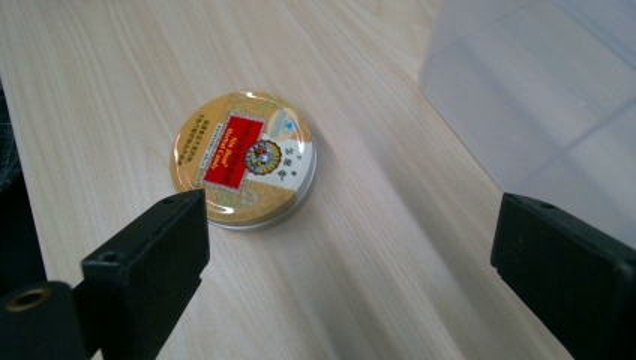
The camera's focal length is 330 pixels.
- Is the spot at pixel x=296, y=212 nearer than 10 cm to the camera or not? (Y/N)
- N
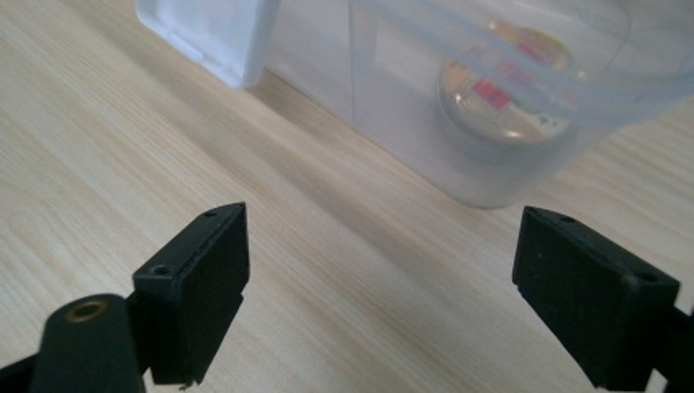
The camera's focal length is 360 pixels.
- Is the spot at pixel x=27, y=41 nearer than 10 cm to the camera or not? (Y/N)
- N
